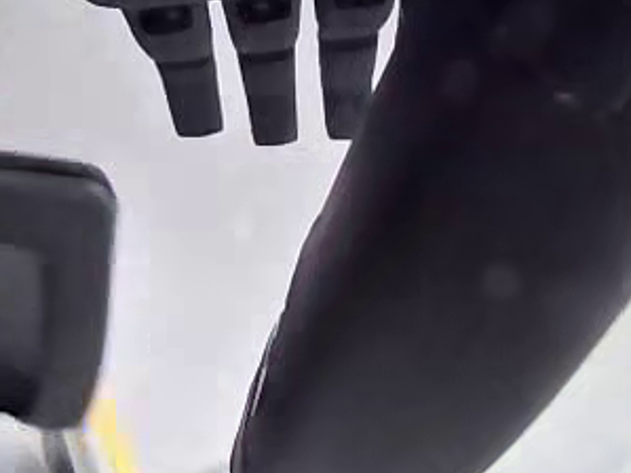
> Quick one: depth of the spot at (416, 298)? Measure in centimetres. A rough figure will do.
7 cm
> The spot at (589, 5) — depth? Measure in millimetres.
47 mm
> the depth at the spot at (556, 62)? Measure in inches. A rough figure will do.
2 in
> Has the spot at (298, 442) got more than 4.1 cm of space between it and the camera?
yep
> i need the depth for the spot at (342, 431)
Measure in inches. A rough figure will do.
3 in
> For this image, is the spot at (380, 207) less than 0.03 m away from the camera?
nope
